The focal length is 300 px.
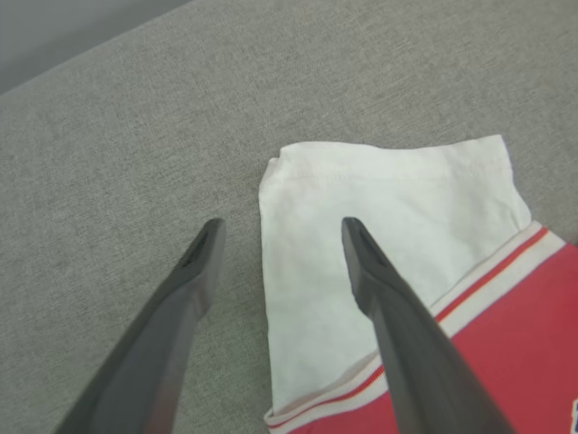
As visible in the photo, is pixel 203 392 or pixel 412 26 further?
pixel 412 26

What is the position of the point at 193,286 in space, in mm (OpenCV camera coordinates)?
(-25, 18, 76)

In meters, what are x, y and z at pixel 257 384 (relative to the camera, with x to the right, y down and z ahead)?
(-0.015, 0.082, 0.144)

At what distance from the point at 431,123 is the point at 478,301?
94 mm

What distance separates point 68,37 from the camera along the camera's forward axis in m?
0.34

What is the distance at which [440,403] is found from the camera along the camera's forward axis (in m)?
0.05

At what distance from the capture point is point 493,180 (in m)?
0.15

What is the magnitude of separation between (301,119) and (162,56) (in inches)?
3.57

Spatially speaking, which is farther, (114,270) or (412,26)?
(412,26)

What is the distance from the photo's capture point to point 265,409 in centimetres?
14.4

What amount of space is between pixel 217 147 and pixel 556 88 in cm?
19.4

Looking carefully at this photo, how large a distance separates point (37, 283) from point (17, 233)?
0.03m

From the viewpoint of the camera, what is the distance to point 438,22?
0.558 ft

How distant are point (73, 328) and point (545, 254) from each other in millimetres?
244

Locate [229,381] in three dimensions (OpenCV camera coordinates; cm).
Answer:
(-2.9, 8.1, 14.3)

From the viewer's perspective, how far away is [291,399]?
0.14m

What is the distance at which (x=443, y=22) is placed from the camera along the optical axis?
0.17 metres

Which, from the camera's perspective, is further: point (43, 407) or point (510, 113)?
point (510, 113)

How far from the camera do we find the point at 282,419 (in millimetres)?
143

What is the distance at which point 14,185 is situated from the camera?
0.15m

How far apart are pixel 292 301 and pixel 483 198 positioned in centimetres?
11.2
